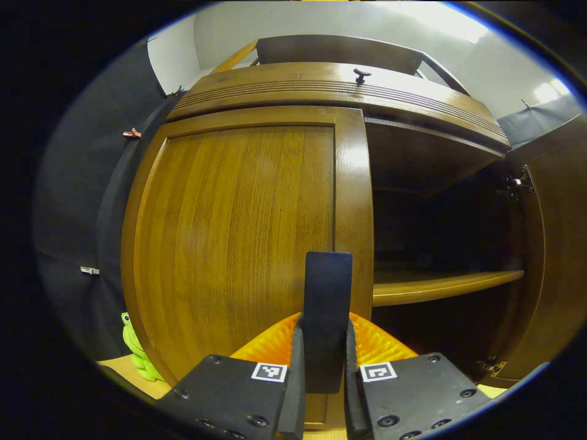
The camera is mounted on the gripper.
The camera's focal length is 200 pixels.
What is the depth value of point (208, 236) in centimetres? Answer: 16.7
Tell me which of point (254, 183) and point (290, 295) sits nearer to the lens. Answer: point (290, 295)
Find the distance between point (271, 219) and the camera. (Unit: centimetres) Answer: 16.5
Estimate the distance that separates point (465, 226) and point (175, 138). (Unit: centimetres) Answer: 53.8
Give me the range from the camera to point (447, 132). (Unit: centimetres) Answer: 18.0
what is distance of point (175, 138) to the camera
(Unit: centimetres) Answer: 19.8
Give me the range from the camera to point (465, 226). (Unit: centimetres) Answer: 29.2
